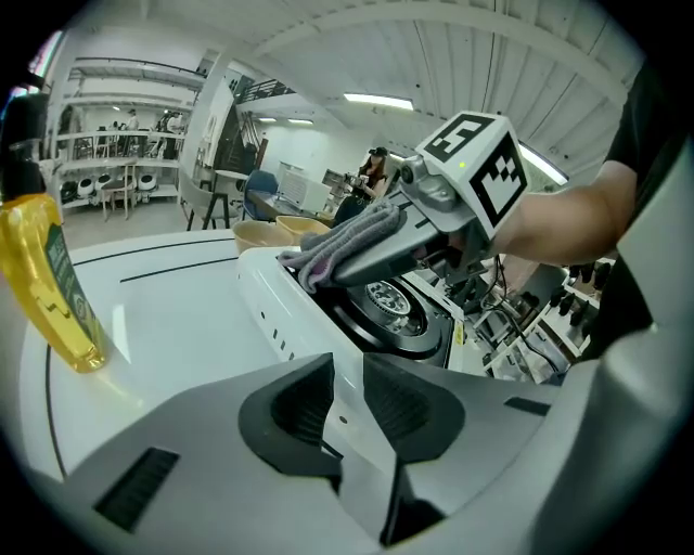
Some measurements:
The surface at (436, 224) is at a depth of 0.109 metres.
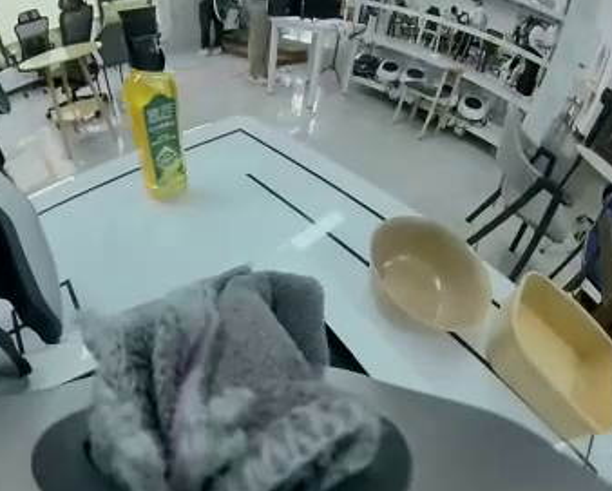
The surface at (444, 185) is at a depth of 2.088 metres.
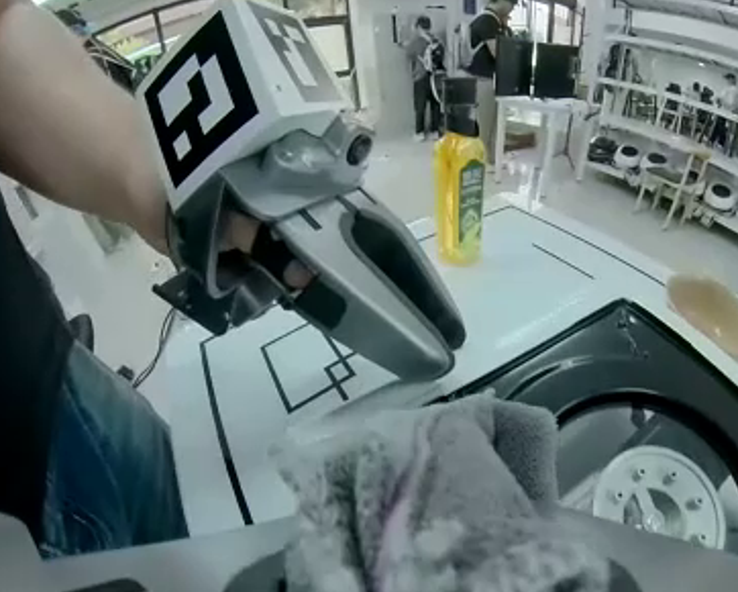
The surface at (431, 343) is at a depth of 0.136 metres.
